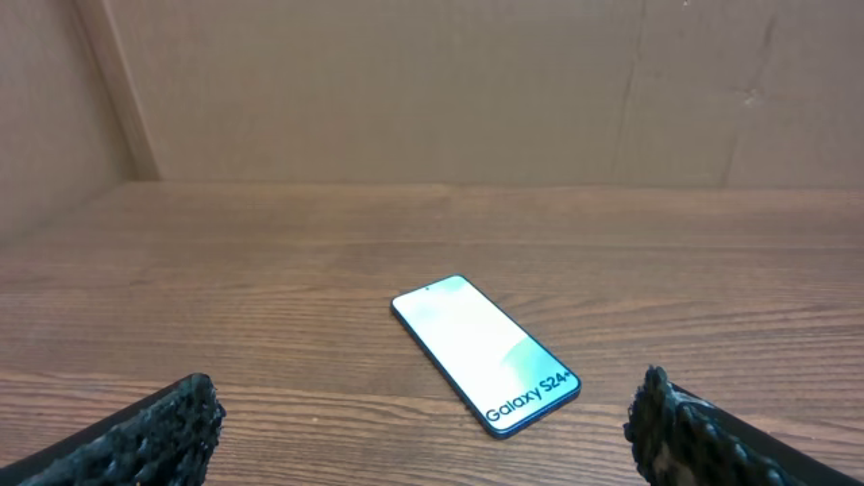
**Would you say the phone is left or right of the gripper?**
right

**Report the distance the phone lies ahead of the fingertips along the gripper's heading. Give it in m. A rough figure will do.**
0.16m

